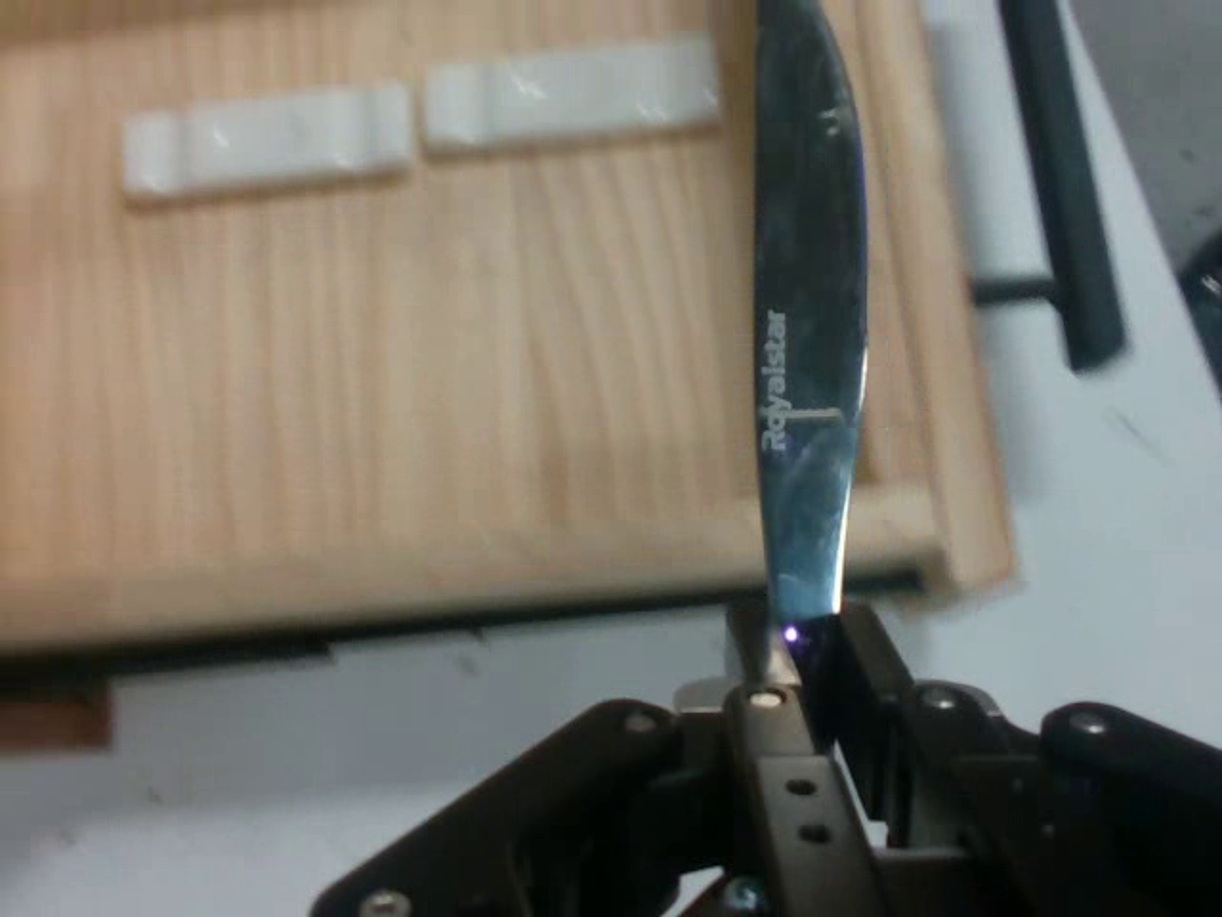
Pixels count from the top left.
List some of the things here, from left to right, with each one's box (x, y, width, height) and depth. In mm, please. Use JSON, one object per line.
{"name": "wooden drawer", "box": [0, 0, 1012, 653], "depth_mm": 422}
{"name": "white rectangular block", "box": [124, 84, 290, 115], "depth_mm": 443}
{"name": "white rectangular block", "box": [426, 34, 294, 119], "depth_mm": 432}

